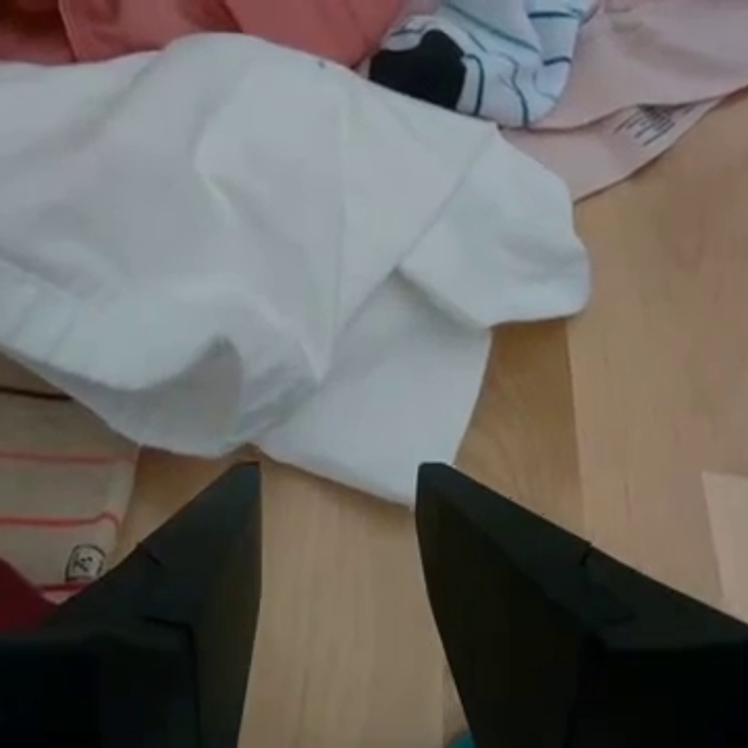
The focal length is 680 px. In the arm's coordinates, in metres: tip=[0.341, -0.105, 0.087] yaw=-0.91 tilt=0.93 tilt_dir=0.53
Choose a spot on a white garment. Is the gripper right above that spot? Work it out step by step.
White garment: at (154, 210)
Spot straight below the gripper: (265, 621)
Error right in the picture ≈ -0.039 m
Error up in the picture ≈ 0.090 m
Picture right, in the arm's axes = (cos(yaw), sin(yaw)) = (cos(-0.91), sin(-0.91)) = (0.614, -0.790)
Picture up, in the arm's axes = (-sin(yaw), cos(yaw)) = (0.790, 0.614)
Move = error right × picture right + error up × picture up = -0.039 × (0.614, -0.790) + 0.090 × (0.790, 0.614) = (0.047, 0.086) m
Goal = tip + move = (0.341, -0.105) + (0.047, 0.086) = (0.388, -0.019) m
Distance to move = √(0.047² + 0.086²) = 0.098 m
Lined up (within 0.02 m)? 0.098 ≥ 0.02, so no
